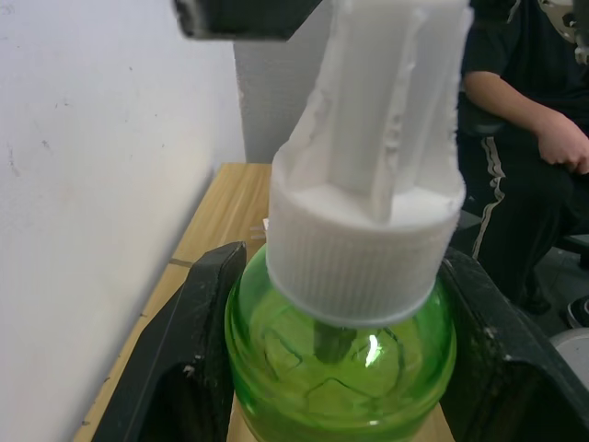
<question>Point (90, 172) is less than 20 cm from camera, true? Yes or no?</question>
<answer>no</answer>
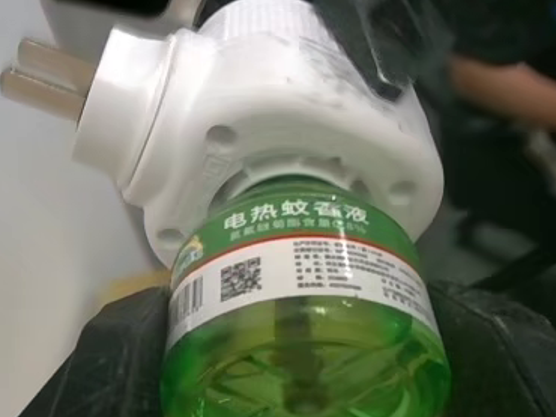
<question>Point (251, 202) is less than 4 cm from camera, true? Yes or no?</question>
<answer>no</answer>
